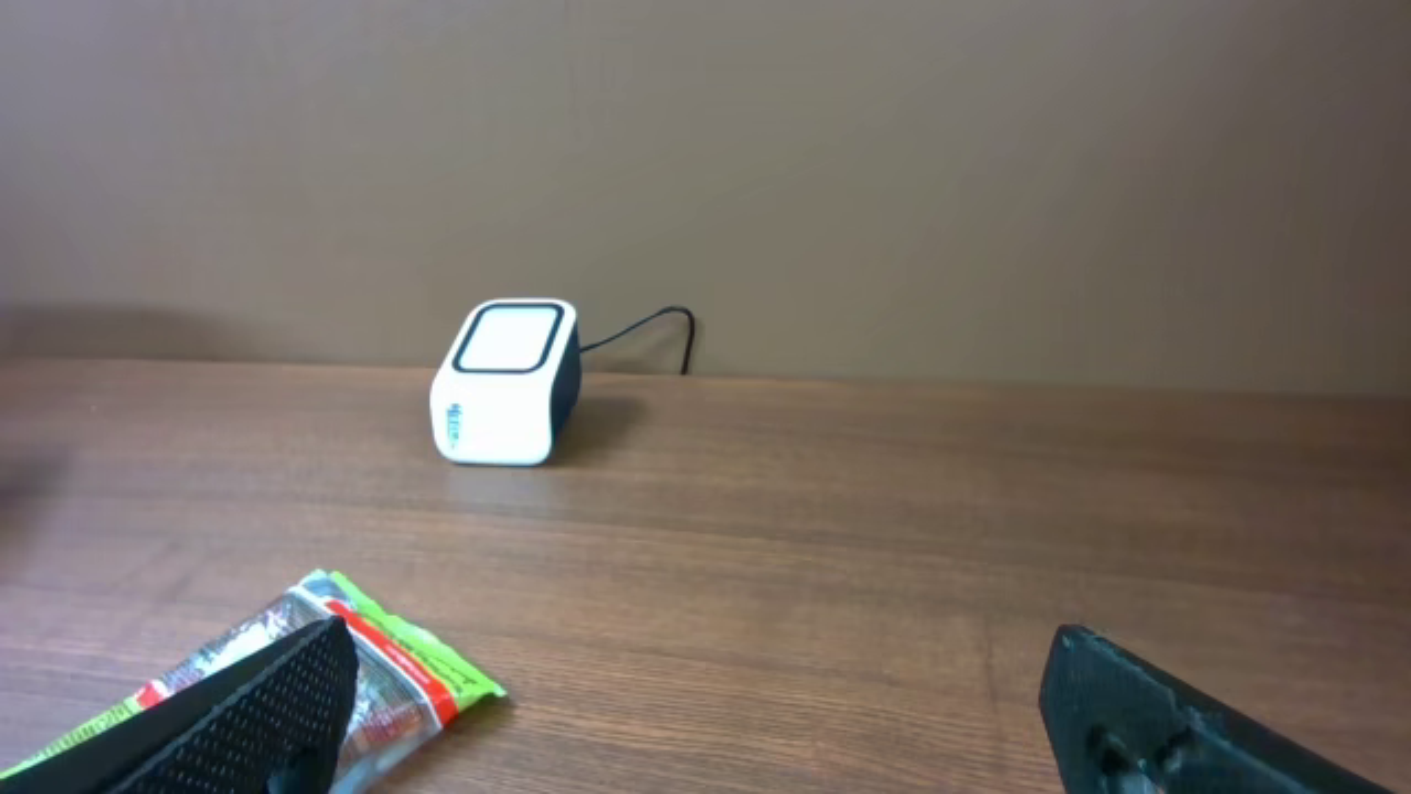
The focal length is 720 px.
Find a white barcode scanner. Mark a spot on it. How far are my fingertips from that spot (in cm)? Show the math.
Where the fingertips would meet: pixel (697, 657), depth ≈ 9.5 cm
White barcode scanner: pixel (508, 382), depth ≈ 49.7 cm
Ahead = object depth − fingertip depth = 49.7 − 9.5 = 40.2 cm
Right of the fingertips ≈ -13.2 cm
Down from the fingertips ≈ -4.3 cm
Total distance = √(ahead² + right² + down²) = √(40.2² + (-13.2)² + (-4.3)²) = 42.5 cm
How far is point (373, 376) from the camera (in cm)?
67.8
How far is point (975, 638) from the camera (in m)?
0.346
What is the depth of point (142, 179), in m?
0.663
